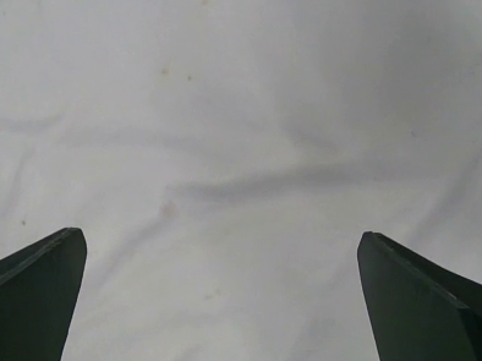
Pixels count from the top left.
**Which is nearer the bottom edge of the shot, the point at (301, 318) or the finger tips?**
The point at (301, 318) is closer to the bottom edge than the finger tips.

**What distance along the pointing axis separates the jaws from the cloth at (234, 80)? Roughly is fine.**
Something like 14 centimetres.

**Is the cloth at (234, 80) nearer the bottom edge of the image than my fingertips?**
No.

